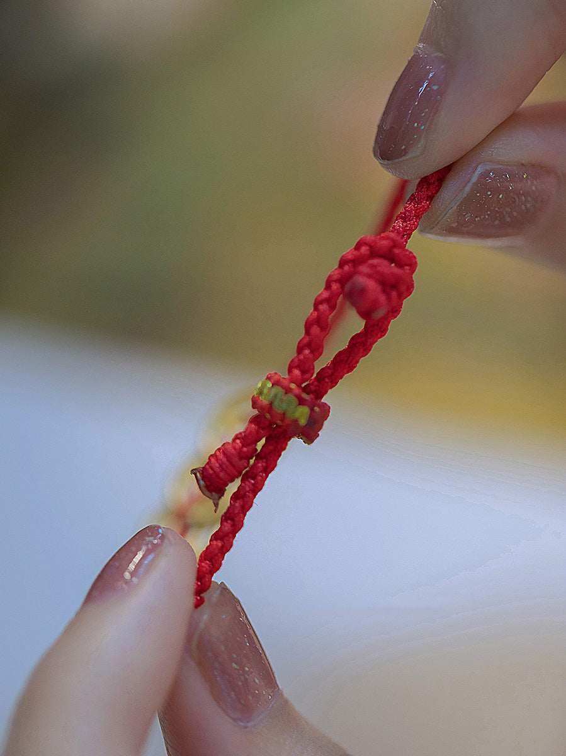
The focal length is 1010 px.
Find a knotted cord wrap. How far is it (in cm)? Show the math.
Position in the image: (301, 384)
Edges: (195, 605), (449, 166)
Span in pixels = sqrt((449 - 195)**2 + (605 - 166)**2) = 507 px
Real span ~ 4.9 cm
Distance from the camera = focal length * real span / span in pixels = 1010 * 4.9 / 507 = 9.8 cm
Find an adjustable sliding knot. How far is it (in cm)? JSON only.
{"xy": [381, 276], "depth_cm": 9.4}
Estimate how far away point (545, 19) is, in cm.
9.9
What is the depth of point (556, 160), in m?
0.108
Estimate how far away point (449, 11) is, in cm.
10.1
